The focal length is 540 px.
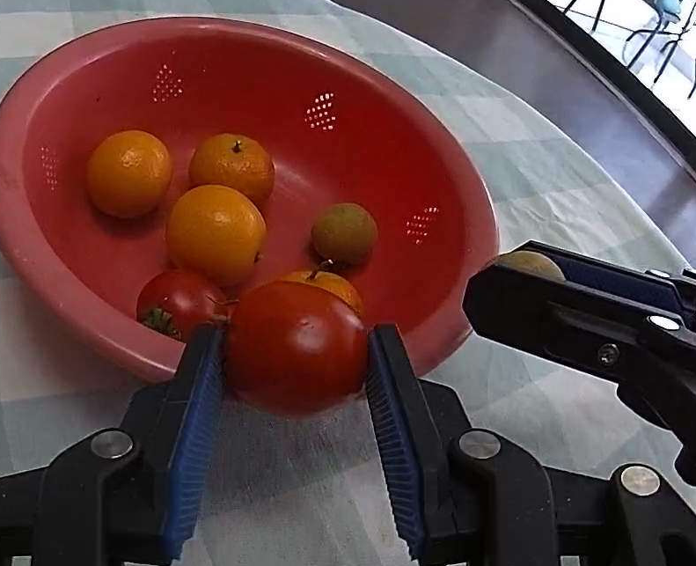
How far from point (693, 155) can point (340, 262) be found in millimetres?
2181

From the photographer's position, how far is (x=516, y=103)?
1.409ft

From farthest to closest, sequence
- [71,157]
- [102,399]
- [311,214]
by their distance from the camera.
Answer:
[311,214] → [71,157] → [102,399]

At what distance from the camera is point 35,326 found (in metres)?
0.174

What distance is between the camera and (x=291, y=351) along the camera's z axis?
109 millimetres

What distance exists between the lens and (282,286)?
11.8cm

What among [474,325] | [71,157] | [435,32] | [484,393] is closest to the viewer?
[474,325]

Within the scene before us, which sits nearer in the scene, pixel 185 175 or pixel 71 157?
pixel 71 157

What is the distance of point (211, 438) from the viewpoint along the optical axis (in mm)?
102

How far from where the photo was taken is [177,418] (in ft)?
0.291

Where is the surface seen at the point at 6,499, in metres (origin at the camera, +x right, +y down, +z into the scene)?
(-0.051, 0.036, 0.067)

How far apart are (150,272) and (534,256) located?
0.473ft

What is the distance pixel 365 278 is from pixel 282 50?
0.387 feet

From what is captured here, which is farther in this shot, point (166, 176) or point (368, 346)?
point (166, 176)

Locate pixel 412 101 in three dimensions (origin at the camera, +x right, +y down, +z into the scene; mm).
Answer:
(32, -86, 249)

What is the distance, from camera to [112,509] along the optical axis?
71 millimetres

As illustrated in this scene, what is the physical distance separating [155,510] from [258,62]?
22.7 centimetres

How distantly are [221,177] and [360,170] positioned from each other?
0.073 m

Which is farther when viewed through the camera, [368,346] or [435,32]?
[435,32]

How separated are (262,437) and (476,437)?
0.376ft

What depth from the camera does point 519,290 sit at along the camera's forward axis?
0.125 meters

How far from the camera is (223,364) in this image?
4.51 inches

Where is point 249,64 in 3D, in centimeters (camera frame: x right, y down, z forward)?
(-4.8, -10.6, 24.7)
